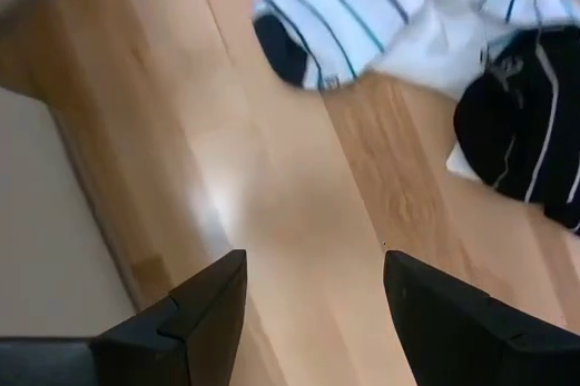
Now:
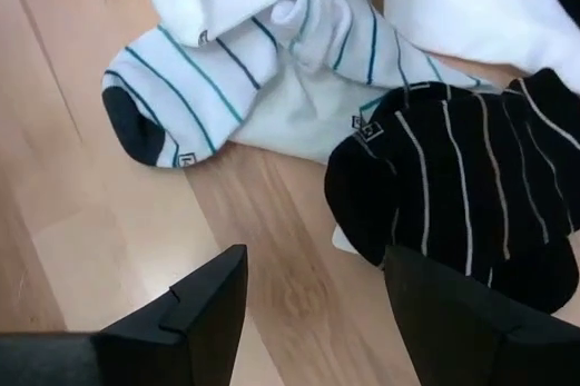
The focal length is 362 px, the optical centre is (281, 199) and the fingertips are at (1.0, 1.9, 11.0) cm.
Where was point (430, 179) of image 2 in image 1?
[557, 112]
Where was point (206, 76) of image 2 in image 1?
[348, 5]
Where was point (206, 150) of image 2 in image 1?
[348, 74]
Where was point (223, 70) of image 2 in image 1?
[369, 0]
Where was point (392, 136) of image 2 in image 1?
[530, 70]
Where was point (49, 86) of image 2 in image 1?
[203, 11]
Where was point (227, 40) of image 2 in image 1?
out of view
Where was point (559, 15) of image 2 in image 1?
out of view
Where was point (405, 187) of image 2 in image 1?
[532, 117]
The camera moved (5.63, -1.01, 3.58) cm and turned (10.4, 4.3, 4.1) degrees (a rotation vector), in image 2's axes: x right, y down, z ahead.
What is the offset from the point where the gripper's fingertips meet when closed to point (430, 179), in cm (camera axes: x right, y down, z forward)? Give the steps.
Match in image 1: (557, 112)
Lens distortion: small
With the camera's turn undone = (557, 112) rotated by (-10.4, -4.3, -4.1) degrees = (505, 165)
Shift in x = 505 − 430 = 75 px
Pixels from centre = 505 − 281 = 224 px
Depth = (focal length × move right − pixels from centre × move ahead) ÷ shift = (362 × 5.63 − 224 × 3.58) ÷ 75 = (2038.06 − 801.92) ÷ 75 = 1236.14 ÷ 75 = 16.5 cm
Right of the camera = (x − centre x) × depth ÷ focal length = (430 − 281) × 16.5 ÷ 362 = 6.8 cm
Down from the camera = (y − centre y) × depth ÷ focal length = (179 − 199) × 16.5 ÷ 362 = -0.9 cm
Offset = (right, down, depth) − fingertips = (6.8, -0.9, 16.5) − (1.0, 1.9, 11.0) = (5.8, -2.8, 5.5) cm
Is that point where the fingertips would close? no
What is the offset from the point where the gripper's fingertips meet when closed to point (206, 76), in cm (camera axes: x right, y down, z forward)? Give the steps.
Match in image 1: (348, 5)
Lens distortion: small
With the camera's turn undone = (348, 5) rotated by (-10.4, -4.3, -4.1) degrees = (306, 81)
Shift in x = 306 − 206 = 100 px
Pixels from centre = 306 − 281 = 25 px
Depth = (focal length × move right − pixels from centre × move ahead) ÷ shift = (362 × 5.63 − 25 × 3.58) ÷ 100 = (2038.06 − 89.5) ÷ 100 = 1948.56 ÷ 100 = 19.5 cm
Right of the camera = (x − centre x) × depth ÷ focal length = (206 − 281) × 19.5 ÷ 362 = -4.0 cm
Down from the camera = (y − centre y) × depth ÷ focal length = (76 − 199) × 19.5 ÷ 362 = -6.6 cm
Offset = (right, down, depth) − fingertips = (-4.0, -6.6, 19.5) − (1.0, 1.9, 11.0) = (-5.0, -8.5, 8.5) cm
Is that point where the fingertips would close? no
